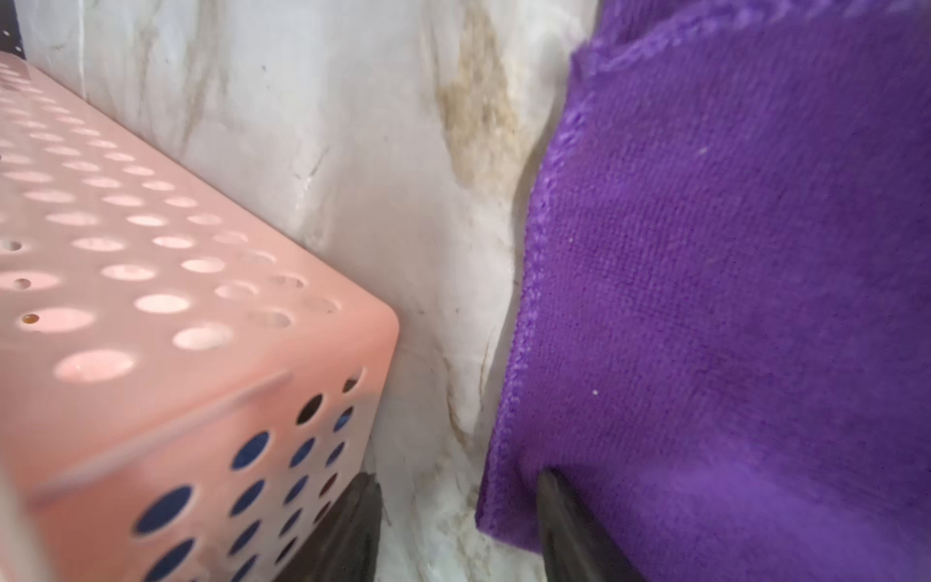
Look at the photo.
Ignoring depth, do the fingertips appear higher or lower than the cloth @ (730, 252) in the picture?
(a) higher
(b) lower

(b) lower

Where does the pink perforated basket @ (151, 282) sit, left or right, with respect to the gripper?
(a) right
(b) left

(b) left

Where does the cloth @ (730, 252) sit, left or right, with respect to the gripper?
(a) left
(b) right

(b) right

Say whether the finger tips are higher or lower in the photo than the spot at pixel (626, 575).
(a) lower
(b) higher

(b) higher

